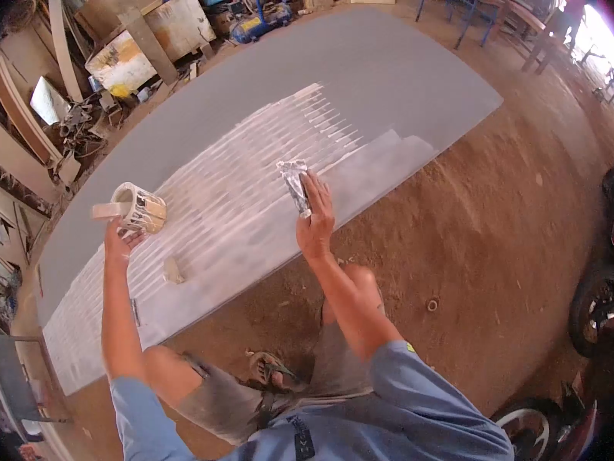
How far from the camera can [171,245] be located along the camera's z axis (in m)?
0.525

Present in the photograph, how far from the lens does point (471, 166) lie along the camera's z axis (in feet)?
2.712

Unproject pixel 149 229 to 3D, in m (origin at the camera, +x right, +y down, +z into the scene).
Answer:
(-0.393, 0.000, 0.495)

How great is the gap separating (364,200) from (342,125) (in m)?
0.207

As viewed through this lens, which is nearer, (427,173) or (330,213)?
(330,213)

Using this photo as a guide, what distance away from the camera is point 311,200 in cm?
42.8

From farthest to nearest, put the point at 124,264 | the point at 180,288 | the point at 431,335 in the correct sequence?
the point at 431,335
the point at 180,288
the point at 124,264

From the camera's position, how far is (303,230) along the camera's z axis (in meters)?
0.436

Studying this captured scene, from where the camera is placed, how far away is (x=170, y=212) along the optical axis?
55.6 centimetres

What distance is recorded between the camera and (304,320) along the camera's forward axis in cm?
76.3

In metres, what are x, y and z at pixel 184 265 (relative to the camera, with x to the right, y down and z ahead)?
(-0.295, 0.087, 0.511)

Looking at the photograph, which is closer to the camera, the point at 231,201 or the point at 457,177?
the point at 231,201

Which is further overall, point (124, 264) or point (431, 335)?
point (431, 335)

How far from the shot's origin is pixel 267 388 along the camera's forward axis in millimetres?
513

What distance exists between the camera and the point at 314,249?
43.3cm

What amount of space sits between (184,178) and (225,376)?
534mm

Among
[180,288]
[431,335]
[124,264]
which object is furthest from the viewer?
[431,335]

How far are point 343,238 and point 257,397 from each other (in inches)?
22.04

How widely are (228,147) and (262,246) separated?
0.280m

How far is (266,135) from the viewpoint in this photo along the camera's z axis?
1.839ft

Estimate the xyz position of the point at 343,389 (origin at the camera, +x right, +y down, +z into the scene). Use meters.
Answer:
(0.085, 0.356, 0.436)

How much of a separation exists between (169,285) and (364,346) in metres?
0.466

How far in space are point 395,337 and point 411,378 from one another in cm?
9.0
